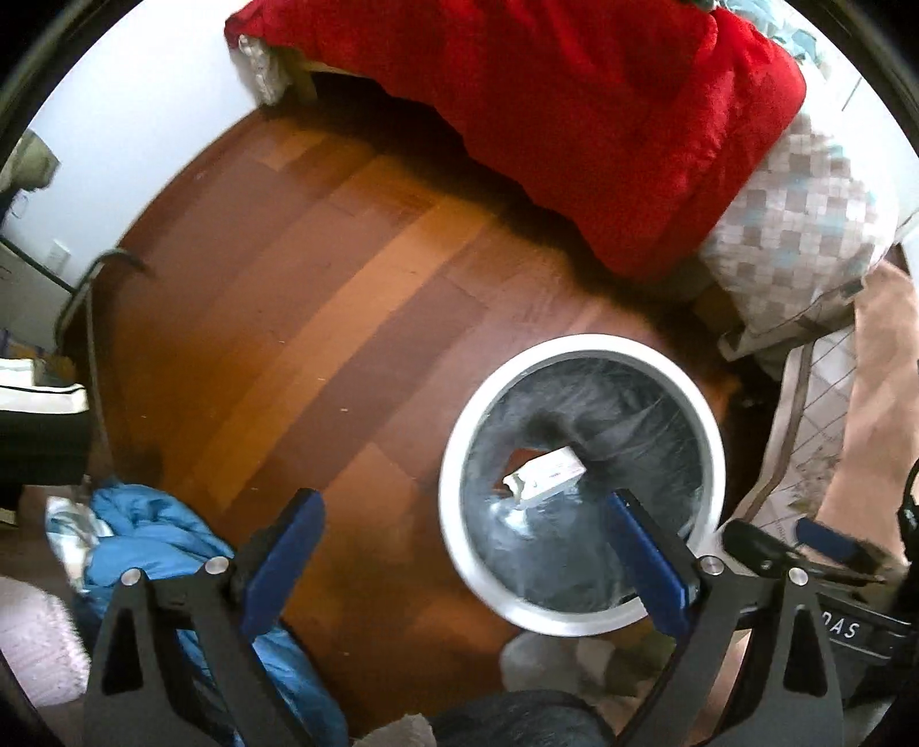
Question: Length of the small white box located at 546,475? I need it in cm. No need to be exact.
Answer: Roughly 10 centimeters.

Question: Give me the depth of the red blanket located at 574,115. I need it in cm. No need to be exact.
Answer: Roughly 35 centimeters.

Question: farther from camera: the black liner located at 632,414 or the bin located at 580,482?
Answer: The bin.

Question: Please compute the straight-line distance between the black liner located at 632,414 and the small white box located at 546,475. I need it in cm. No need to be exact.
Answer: Roughly 15 centimeters.

